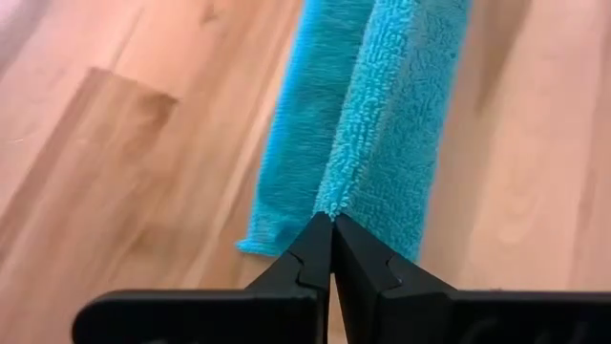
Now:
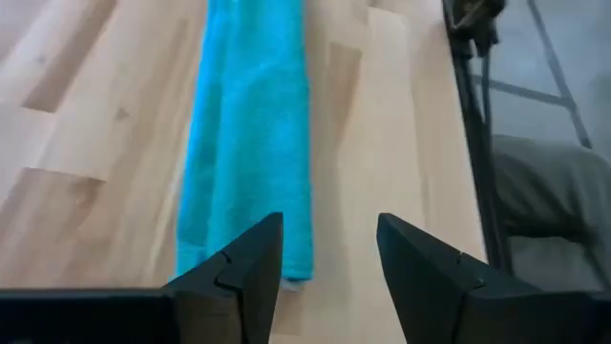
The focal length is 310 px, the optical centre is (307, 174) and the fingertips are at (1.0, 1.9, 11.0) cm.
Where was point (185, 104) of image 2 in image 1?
[288, 17]
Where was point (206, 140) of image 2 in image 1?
[311, 73]
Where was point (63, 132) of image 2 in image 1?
[138, 28]
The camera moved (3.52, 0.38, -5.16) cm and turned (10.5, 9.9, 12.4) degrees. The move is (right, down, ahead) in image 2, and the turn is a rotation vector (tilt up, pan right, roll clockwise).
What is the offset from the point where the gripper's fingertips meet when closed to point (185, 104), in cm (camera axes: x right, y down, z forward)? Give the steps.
Same point in image 1: (288, 17)
Lens distortion: small
Corrected for the turn = (288, 17) rotated by (-10.5, -9.9, -12.4) degrees = (210, 92)
Shift in x = 210 - 185 = 25 px
Pixels from centre = 210 - 307 = -97 px
Depth = (focal length * move right - pixels from centre * move ahead) / shift = (310 * 3.52 - (-97) * (-5.16)) / 25 = (1091.2 - 500.52) / 25 = 590.68 / 25 = 23.6 cm
Right of the camera = (x - centre x) * depth / focal length = (185 - 307) * 23.6 / 310 = -9.3 cm
Down from the camera = (y - centre y) * depth / focal length = (104 - 174) * 23.6 / 310 = -5.3 cm
Offset = (right, down, depth) - fingertips = (-9.3, -5.3, 23.6) - (1.0, 1.9, 11.0) = (-10.3, -7.2, 12.6) cm
Between the fingers? no
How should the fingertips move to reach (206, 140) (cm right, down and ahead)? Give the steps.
Same point in image 1: (311, 73)
Lens distortion: small
Corrected for the turn = (311, 73) rotated by (-10.5, -9.9, -12.4) degrees = (243, 139)
Shift in x = 243 - 206 = 37 px
Pixels from centre = 243 - 307 = -64 px
Depth = (focal length * move right - pixels from centre * move ahead) / shift = (310 * 3.52 - (-64) * (-5.16)) / 37 = (1091.2 - 330.24) / 37 = 760.96 / 37 = 20.6 cm
Right of the camera = (x - centre x) * depth / focal length = (206 - 307) * 20.6 / 310 = -6.7 cm
Down from the camera = (y - centre y) * depth / focal length = (140 - 174) * 20.6 / 310 = -2.3 cm
Offset = (right, down, depth) - fingertips = (-6.7, -2.3, 20.6) - (1.0, 1.9, 11.0) = (-7.7, -4.2, 9.6) cm
Between the fingers? no
